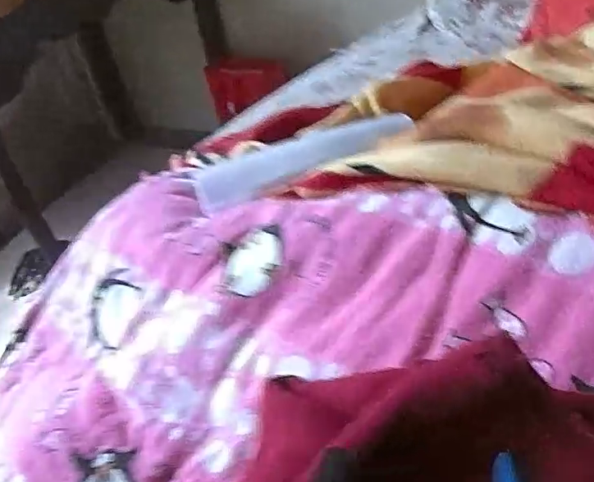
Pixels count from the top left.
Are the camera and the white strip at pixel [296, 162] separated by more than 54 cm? nope
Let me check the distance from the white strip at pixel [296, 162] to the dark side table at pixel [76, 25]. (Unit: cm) roughly 122.4 cm
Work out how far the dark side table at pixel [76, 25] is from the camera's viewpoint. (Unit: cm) roughly 121.5 cm
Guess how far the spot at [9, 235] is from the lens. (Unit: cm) roughly 187.5 cm
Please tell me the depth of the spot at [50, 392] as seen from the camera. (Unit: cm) roughly 26.5 cm
